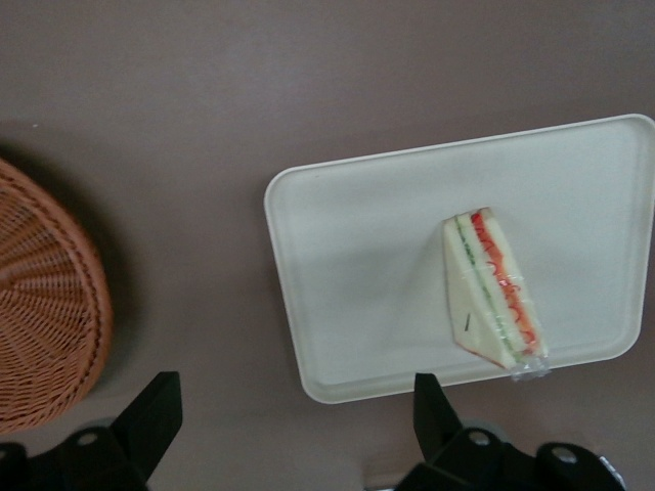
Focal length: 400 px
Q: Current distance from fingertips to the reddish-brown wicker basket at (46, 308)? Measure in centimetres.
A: 35.1 cm.
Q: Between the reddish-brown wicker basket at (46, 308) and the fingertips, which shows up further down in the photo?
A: The fingertips.
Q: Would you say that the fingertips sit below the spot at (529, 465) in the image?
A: No.
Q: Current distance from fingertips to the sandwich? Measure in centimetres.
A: 24.0 cm.
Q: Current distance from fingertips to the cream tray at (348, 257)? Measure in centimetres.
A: 24.4 cm.
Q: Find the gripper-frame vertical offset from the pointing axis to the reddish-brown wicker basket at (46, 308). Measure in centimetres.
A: Down 4.2 cm.
